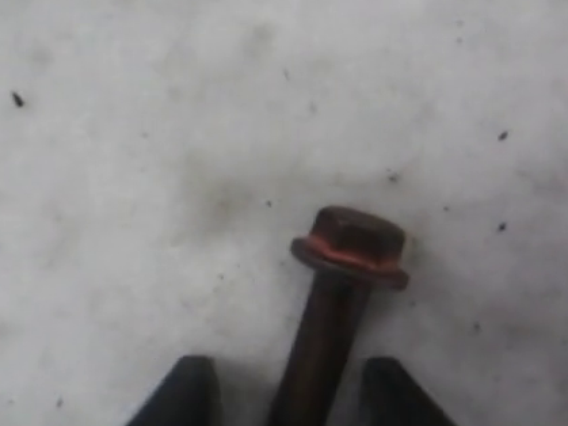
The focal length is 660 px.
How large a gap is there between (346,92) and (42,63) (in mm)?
54

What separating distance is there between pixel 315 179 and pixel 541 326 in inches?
1.95

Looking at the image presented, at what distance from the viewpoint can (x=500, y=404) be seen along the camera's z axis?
0.123 meters

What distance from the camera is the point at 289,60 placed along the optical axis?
0.118 metres

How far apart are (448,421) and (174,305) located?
54 millimetres

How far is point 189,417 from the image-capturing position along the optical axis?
0.300 ft

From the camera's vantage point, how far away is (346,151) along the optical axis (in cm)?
11.9

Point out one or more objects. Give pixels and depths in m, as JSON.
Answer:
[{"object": "copper bolt", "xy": [319, 360], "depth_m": 0.114}]

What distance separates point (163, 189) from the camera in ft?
0.396

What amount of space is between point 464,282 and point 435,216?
0.044 feet

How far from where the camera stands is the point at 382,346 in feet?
0.402

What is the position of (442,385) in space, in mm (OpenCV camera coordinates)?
(30, 32, 123)

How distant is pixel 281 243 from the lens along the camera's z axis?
12.1 cm

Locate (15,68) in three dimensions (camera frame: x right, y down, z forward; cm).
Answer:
(-4.8, -2.6, 11.9)

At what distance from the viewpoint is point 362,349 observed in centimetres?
12.3
